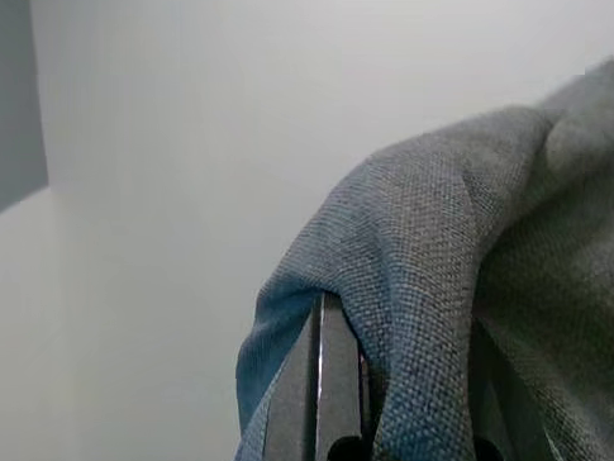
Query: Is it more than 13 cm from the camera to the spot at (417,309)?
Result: Nope.
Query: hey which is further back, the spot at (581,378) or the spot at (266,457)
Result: spot at (581,378)
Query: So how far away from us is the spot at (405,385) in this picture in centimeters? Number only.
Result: 6.8
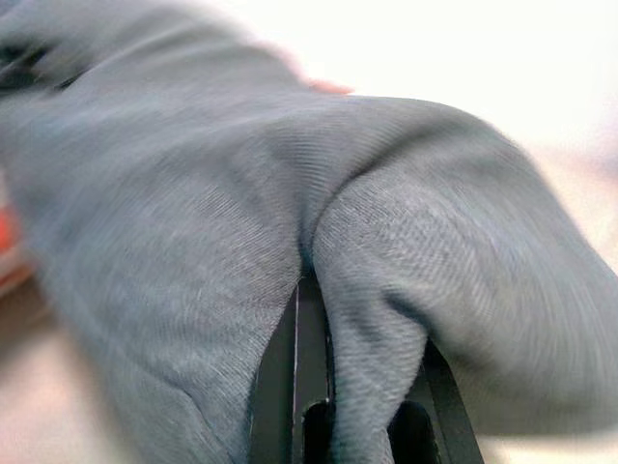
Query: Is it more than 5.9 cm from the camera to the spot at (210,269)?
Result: Yep.
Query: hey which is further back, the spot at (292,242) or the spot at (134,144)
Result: spot at (134,144)
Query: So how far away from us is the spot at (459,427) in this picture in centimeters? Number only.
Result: 6.1
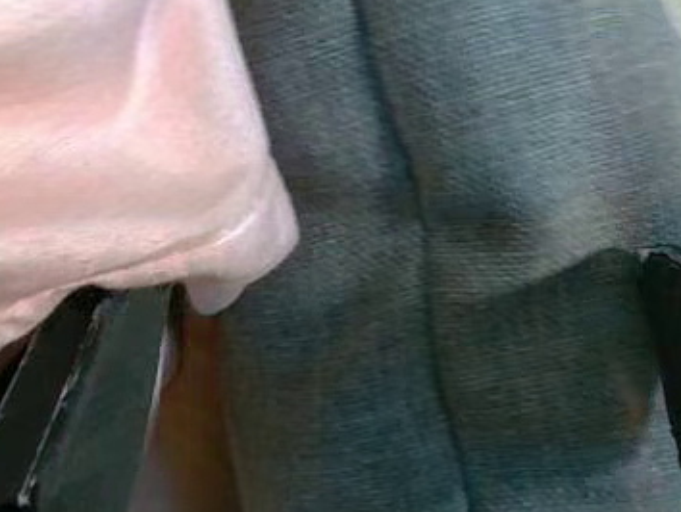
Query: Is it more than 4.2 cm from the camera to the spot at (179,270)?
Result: Yep.
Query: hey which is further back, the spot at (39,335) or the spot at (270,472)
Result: spot at (270,472)
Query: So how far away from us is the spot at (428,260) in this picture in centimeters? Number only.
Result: 11.1
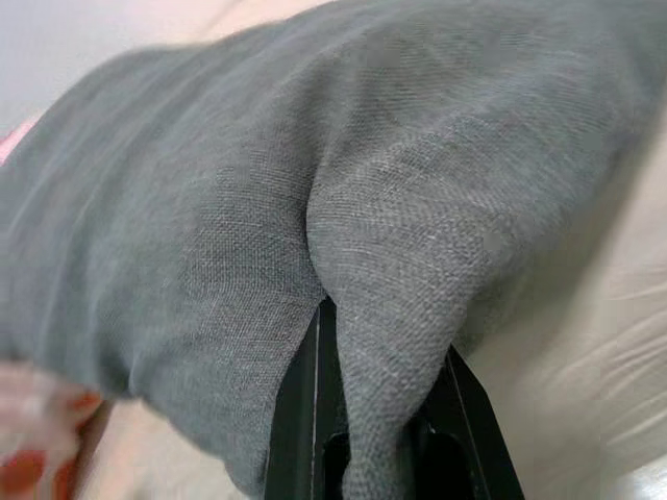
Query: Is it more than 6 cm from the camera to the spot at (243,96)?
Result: Yep.
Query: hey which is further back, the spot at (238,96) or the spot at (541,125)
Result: spot at (238,96)
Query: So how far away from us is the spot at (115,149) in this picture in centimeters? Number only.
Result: 16.7
